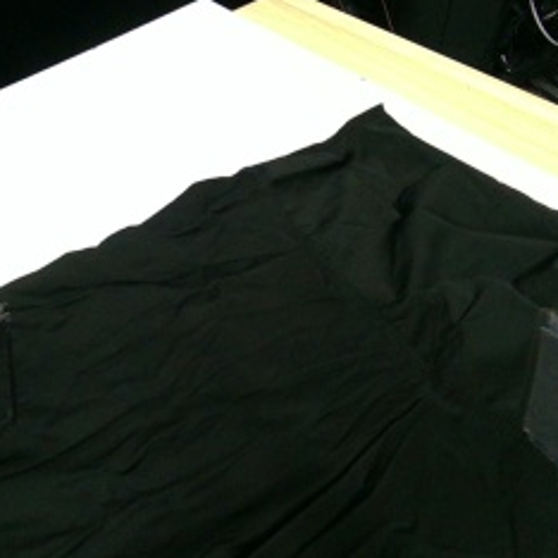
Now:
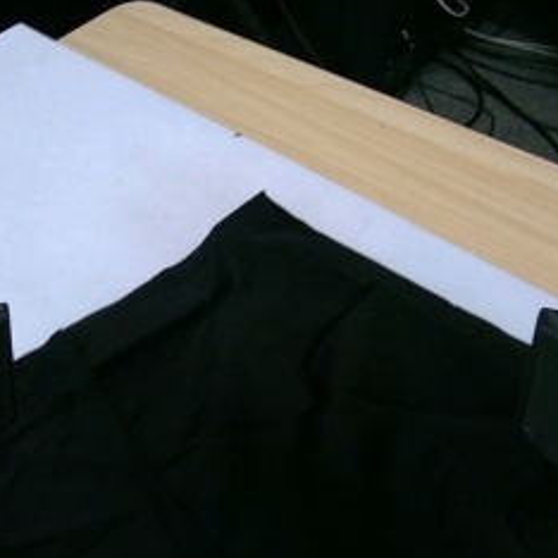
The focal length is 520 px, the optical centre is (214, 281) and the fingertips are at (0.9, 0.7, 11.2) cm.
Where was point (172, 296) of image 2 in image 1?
[317, 156]
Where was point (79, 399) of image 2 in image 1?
[260, 194]
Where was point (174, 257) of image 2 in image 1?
[320, 137]
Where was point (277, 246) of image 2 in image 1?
[386, 135]
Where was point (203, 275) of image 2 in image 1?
[337, 147]
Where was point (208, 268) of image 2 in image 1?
[341, 143]
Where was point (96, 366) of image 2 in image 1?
[273, 179]
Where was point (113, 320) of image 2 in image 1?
[281, 161]
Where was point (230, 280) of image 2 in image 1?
[353, 151]
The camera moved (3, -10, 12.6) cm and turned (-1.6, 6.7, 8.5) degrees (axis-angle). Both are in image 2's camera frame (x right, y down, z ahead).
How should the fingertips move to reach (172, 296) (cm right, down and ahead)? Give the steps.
Match in image 1: (317, 156)
Lens distortion: small
Without the rotation = (317, 156) rotated by (1.6, -6.7, -8.5) degrees = (235, 133)
Shift in y = 133 - 296 = -163 px
Pixels from centre = 133 - 281 = -148 px
Depth = (focal length * move down - pixels from centre * move ahead) / shift = (520 * (-10) - (-148) * 12.6) / (-163) = (-5200 - (-1864.8)) / (-163) = -3335.2 / (-163) = 20.5 cm
Right of the camera = (x - centre x) * depth / focal length = (172 - 214) * 20.5 / 520 = -1.7 cm
Down from the camera = (y - centre y) * depth / focal length = (296 - 281) * 20.5 / 520 = 0.6 cm
From the fingertips = (right, down, depth) - fingertips = (-1.7, 0.6, 20.5) - (0.9, 0.7, 11.2) = (-2.6, -0.1, 9.3) cm
Is that point where the fingertips would close? no
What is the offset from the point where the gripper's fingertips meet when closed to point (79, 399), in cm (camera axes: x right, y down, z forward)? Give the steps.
Match in image 1: (260, 194)
Lens distortion: small
Without the rotation = (260, 194) rotated by (1.6, -6.7, -8.5) degrees = (185, 178)
Shift in y = 178 - 399 = -221 px
Pixels from centre = 178 - 281 = -103 px
Depth = (focal length * move down - pixels from centre * move ahead) / shift = (520 * (-10) - (-103) * 12.6) / (-221) = (-5200 - (-1297.8)) / (-221) = -3902.2 / (-221) = 17.7 cm
Right of the camera = (x - centre x) * depth / focal length = (79 - 214) * 17.7 / 520 = -4.6 cm
Down from the camera = (y - centre y) * depth / focal length = (399 - 281) * 17.7 / 520 = 4.0 cm
From the fingertips = (right, down, depth) - fingertips = (-4.6, 4.0, 17.7) - (0.9, 0.7, 11.2) = (-5.5, 3.3, 6.5) cm
Is that point where the fingertips would close? no
